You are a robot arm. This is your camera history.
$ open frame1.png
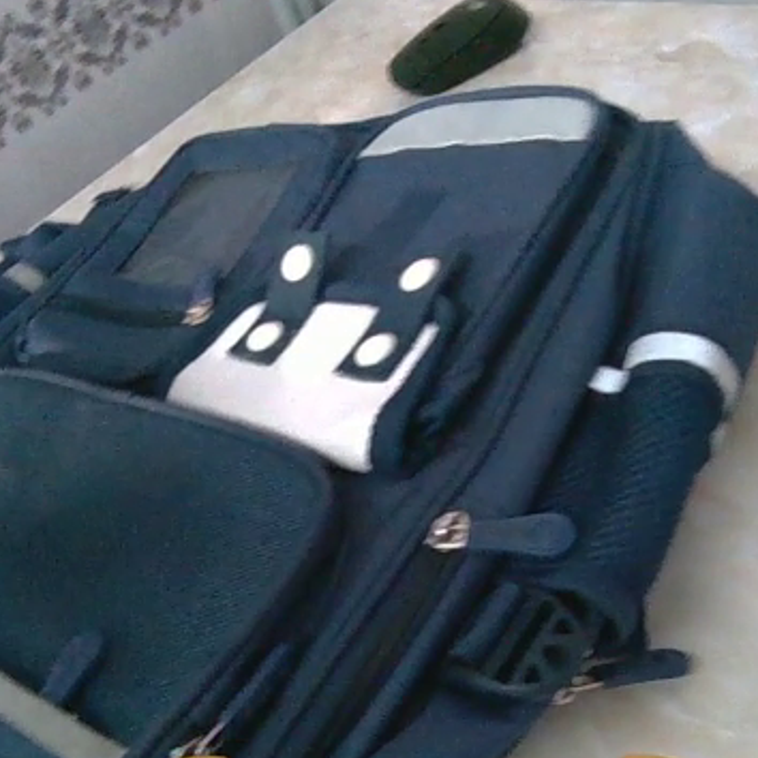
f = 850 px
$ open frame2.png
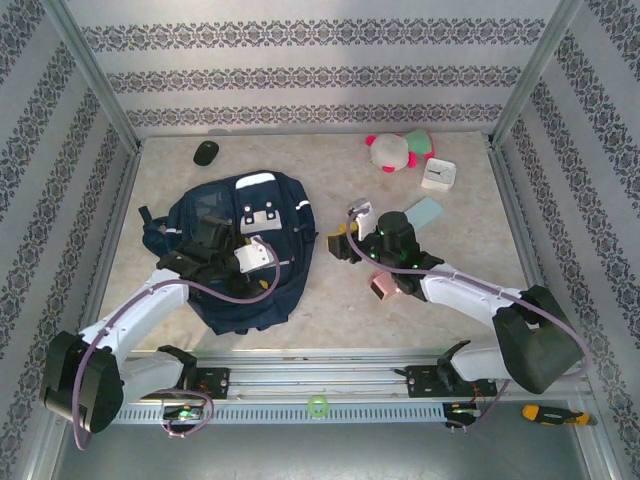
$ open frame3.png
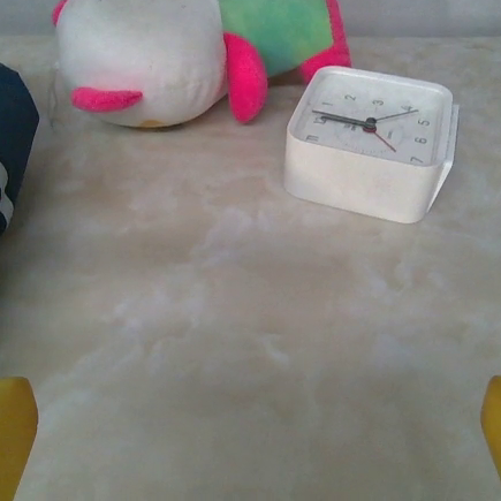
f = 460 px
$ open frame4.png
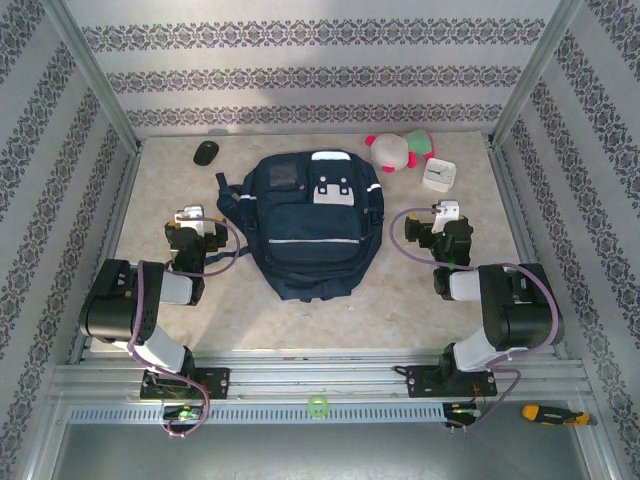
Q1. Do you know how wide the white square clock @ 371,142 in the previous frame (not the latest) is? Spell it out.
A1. Nine centimetres.

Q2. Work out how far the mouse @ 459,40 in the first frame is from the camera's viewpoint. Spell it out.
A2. Fifty-three centimetres.

